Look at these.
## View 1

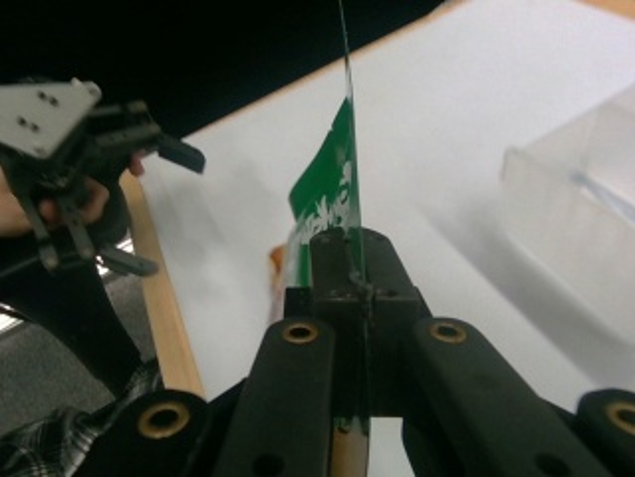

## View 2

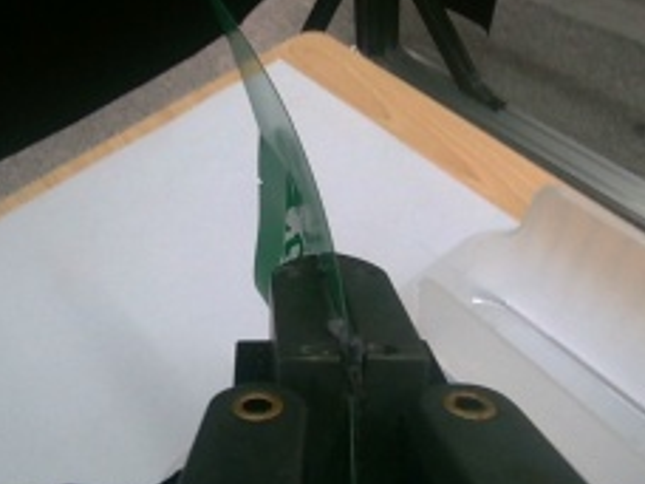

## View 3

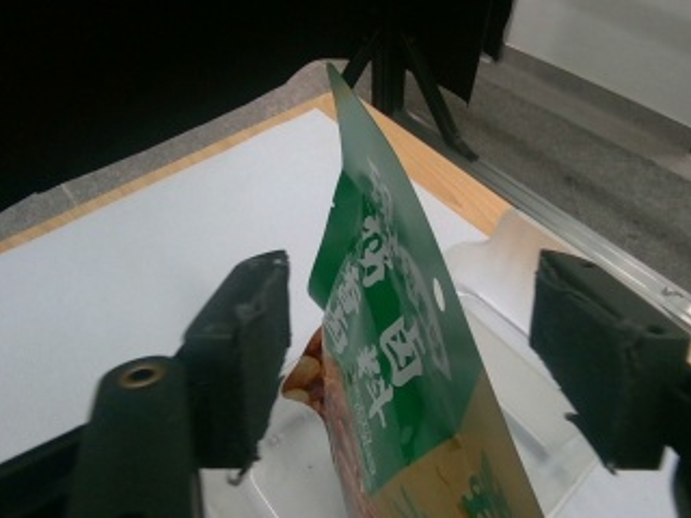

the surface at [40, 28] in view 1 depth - 734 millimetres
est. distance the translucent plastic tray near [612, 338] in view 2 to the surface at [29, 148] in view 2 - 1363 millimetres
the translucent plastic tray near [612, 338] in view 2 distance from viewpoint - 313 millimetres
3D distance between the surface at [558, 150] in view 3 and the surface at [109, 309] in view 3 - 1428 millimetres
